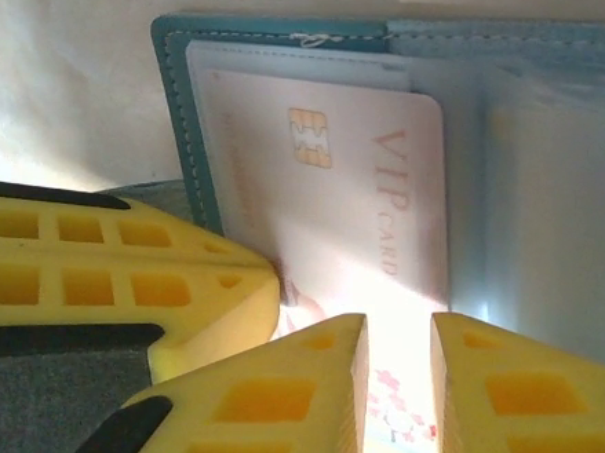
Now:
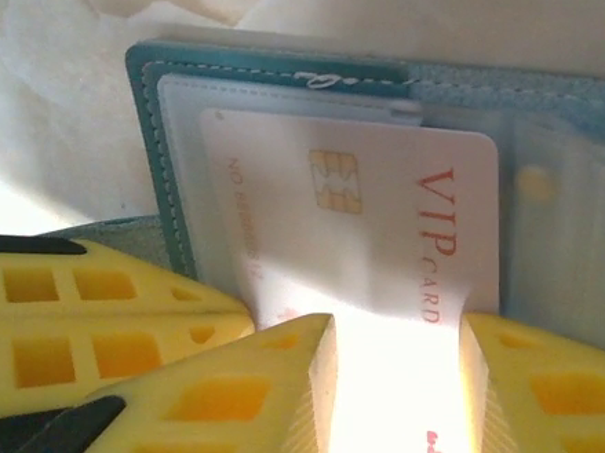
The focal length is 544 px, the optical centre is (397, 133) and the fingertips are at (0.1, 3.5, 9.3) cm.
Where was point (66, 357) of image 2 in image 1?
[107, 286]
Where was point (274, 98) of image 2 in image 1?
[273, 58]
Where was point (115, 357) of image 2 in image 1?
[150, 291]
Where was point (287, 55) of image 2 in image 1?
[284, 19]
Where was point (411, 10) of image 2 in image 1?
out of view
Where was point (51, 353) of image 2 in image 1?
[94, 281]
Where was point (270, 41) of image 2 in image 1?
[273, 7]
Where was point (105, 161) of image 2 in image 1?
[136, 131]
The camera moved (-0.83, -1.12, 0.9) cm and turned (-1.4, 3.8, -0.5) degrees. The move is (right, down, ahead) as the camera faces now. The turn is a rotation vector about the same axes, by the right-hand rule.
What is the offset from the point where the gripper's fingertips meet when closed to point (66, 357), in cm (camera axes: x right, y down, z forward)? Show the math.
Same point in image 1: (107, 286)
Lens distortion: small
Without the rotation = (107, 286) rotated by (1.4, -3.8, 0.5) degrees = (60, 275)
Disparity in y = 275 - 357 = -82 px
Pixels from centre = 275 - 133 = 142 px
Depth = (focal length · move down - pixels from centre · move ahead) / disparity = (544 · (-1.12) - 142 · 0.9) / (-82) = (-609.28 - 127.8) / (-82) = -737.08 / (-82) = 9.0 cm
Right of the camera = (x - centre x) · depth / focal length = (66 - 397) · 9.0 / 544 = -5.5 cm
Down from the camera = (y - centre y) · depth / focal length = (357 - 133) · 9.0 / 544 = 3.7 cm
Offset = (right, down, depth) - fingertips = (-5.5, 3.7, 9.0) - (0.1, 3.5, 9.3) = (-5.6, 0.2, -0.3) cm
If I closed now, would that point be between the fingertips? no
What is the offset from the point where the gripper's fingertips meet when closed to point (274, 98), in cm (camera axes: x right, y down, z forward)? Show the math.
Same point in image 1: (273, 58)
Lens distortion: small
Without the rotation = (273, 58) rotated by (1.4, -3.8, 0.5) degrees = (235, 42)
Disparity in y = 42 - 98 = -56 px
Pixels from centre = 42 - 133 = -91 px
Depth = (focal length · move down - pixels from centre · move ahead) / disparity = (544 · (-1.12) - (-91) · 0.9) / (-56) = (-609.28 - (-81.9)) / (-56) = -527.38 / (-56) = 9.4 cm
Right of the camera = (x - centre x) · depth / focal length = (274 - 397) · 9.4 / 544 = -2.1 cm
Down from the camera = (y - centre y) · depth / focal length = (98 - 133) · 9.4 / 544 = -0.6 cm
Offset = (right, down, depth) - fingertips = (-2.1, -0.6, 9.4) - (0.1, 3.5, 9.3) = (-2.2, -4.1, 0.1) cm
If I closed now, would that point be between the fingertips? no
